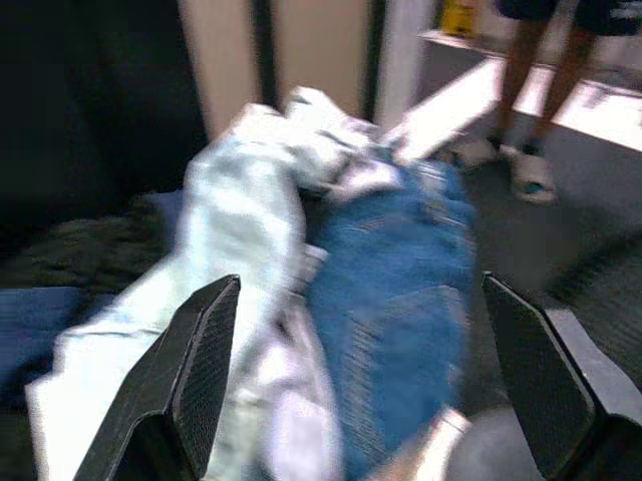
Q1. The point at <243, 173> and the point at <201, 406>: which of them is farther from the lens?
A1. the point at <243, 173>

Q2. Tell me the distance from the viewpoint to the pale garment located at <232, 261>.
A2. 222 millimeters

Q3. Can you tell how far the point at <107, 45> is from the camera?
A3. 335 millimeters

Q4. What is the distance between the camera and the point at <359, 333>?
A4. 214 millimeters

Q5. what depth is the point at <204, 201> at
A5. 266 millimeters

